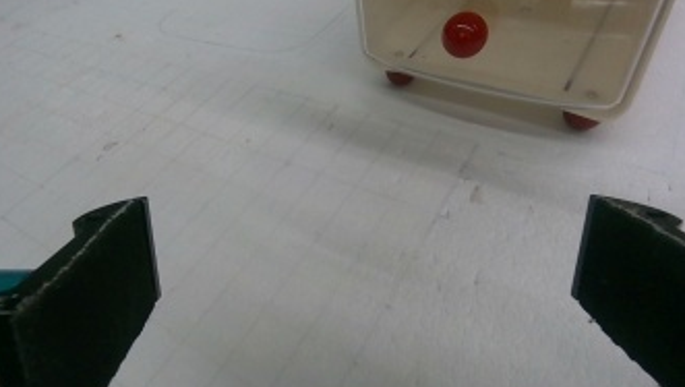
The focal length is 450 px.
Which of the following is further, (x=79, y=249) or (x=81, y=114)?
(x=81, y=114)

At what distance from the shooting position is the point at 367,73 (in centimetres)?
26.2

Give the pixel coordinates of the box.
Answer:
(508, 32)

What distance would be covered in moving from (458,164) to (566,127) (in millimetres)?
54

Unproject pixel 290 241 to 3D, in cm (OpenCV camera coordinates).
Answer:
(-2.2, 2.0, 18.5)

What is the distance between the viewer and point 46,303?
0.059 m

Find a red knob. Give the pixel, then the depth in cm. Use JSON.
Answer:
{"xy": [464, 34], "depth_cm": 17.3}

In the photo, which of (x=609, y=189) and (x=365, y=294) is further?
(x=609, y=189)

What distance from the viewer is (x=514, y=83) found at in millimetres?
198

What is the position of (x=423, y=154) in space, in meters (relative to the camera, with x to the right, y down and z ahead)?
(0.037, -0.018, 0.211)

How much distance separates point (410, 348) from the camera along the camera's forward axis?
14.9cm

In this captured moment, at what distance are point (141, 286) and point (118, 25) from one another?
13.51 inches

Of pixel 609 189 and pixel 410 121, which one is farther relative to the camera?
pixel 410 121

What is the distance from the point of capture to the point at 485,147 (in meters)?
0.209

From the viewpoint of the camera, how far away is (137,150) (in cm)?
24.0

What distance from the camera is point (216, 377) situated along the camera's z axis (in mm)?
149

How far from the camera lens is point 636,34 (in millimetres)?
166

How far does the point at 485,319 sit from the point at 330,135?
117mm

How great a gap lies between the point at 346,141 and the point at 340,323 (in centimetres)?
9.7
